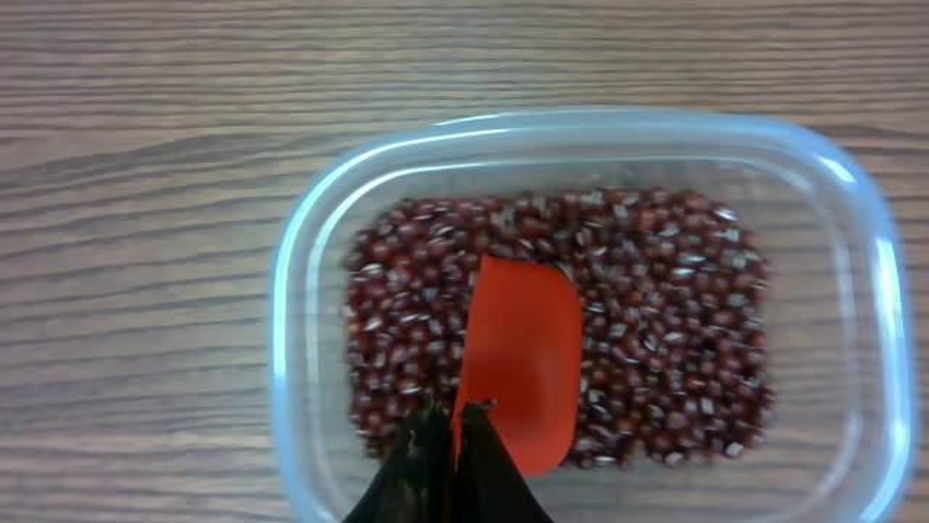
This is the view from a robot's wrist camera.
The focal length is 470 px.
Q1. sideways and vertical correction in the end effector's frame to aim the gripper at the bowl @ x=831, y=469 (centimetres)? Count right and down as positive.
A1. 14.6, 8.2

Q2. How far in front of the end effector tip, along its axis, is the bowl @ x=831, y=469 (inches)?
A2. 2.5

